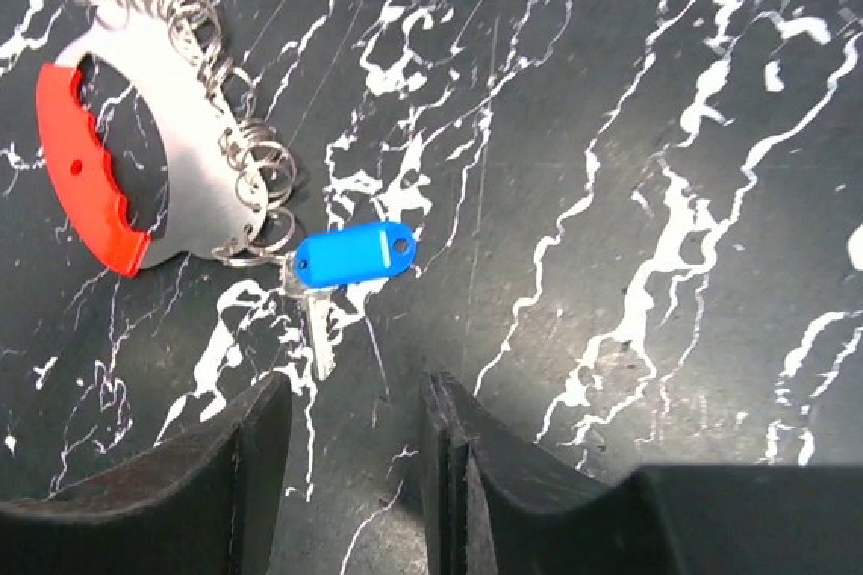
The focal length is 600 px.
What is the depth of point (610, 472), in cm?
20.2
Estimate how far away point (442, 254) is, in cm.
22.7
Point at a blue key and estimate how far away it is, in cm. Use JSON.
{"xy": [370, 251], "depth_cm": 23.0}
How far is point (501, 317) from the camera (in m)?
0.218
